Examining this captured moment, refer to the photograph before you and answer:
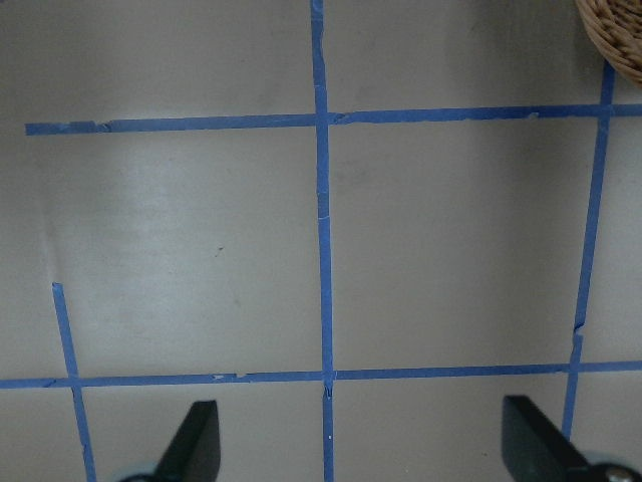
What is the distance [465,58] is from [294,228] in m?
0.198

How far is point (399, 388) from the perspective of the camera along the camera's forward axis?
1.482 ft

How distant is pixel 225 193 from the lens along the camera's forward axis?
402 mm

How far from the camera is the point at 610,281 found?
425 millimetres

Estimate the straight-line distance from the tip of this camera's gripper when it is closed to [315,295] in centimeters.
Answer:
26.8

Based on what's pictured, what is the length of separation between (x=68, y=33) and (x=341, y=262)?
291 mm

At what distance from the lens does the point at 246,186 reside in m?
0.401

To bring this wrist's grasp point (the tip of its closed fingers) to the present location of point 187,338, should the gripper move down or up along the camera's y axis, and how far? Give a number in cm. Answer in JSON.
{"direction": "down", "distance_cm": 3.4}

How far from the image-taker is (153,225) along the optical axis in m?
0.410

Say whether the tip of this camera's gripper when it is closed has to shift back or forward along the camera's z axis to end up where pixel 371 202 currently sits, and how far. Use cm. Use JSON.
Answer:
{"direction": "forward", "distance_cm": 24.5}

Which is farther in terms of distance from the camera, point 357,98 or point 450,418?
point 450,418

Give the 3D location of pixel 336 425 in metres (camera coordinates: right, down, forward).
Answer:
(0.013, 0.182, 0.462)

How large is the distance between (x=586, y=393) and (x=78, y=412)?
0.498m

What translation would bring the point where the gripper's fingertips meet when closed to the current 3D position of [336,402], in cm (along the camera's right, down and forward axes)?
(0.1, 10.0, 29.6)

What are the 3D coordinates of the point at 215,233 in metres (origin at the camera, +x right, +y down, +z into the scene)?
(-0.095, -0.007, 0.412)

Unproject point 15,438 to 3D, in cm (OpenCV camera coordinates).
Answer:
(-31.0, 19.9, 46.6)

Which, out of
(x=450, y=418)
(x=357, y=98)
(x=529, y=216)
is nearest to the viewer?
(x=357, y=98)

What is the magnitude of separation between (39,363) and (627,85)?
57.9 centimetres

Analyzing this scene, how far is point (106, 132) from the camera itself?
0.389 metres

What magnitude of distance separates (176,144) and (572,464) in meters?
0.362

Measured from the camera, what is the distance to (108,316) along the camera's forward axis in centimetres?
43.2

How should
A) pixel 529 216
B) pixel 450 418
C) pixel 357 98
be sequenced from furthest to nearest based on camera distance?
pixel 450 418 → pixel 529 216 → pixel 357 98

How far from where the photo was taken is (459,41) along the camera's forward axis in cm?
37.2

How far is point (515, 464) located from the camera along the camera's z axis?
0.443 ft

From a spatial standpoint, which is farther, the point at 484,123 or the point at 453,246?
the point at 453,246

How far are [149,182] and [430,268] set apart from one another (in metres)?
0.258

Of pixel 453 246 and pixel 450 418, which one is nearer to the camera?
pixel 453 246
